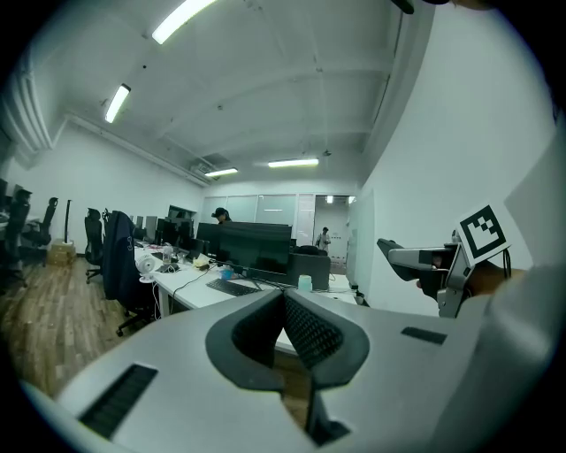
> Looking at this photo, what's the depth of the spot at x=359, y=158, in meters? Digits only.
3.963
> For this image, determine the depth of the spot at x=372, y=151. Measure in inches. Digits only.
129.5
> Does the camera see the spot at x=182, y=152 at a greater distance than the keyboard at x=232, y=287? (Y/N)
Y.
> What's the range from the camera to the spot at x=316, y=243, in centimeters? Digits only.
406.4
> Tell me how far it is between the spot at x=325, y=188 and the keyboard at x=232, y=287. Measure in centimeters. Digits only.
403.8
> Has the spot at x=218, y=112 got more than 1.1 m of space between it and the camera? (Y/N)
Y.
